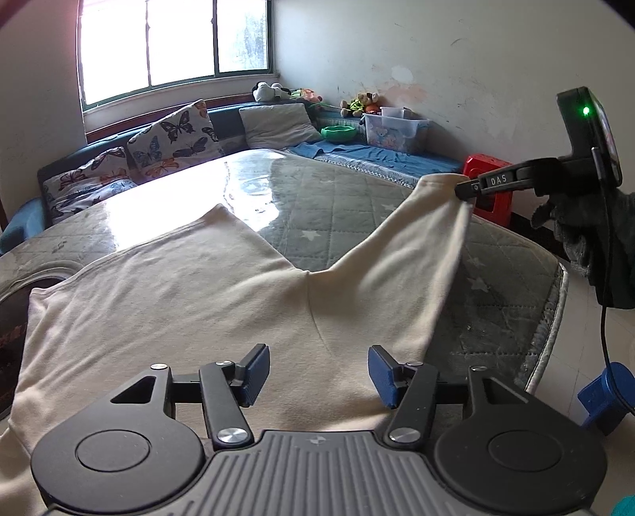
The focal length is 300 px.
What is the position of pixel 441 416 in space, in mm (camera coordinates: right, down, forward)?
(73, 81, 151)

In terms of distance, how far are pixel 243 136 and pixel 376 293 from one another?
7.267 feet

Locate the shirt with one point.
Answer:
(166,301)

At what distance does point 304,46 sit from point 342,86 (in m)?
0.681

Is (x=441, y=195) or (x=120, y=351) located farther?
(x=441, y=195)

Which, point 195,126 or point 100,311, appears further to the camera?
point 195,126

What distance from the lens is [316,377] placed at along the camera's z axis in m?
0.168

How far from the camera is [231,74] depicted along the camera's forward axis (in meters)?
2.426

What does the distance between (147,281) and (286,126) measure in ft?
7.283

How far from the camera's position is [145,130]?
1.492 meters

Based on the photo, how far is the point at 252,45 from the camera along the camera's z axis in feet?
7.843

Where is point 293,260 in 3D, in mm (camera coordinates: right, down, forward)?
(-25, -19, 281)

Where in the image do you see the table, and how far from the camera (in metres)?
[495,317], 0.210 metres

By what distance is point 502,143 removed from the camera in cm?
150.2

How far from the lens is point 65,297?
231 mm

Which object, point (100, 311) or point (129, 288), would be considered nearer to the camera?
point (100, 311)

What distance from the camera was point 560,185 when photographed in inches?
6.40

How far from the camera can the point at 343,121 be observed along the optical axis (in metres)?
2.140

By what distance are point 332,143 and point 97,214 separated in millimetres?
1903
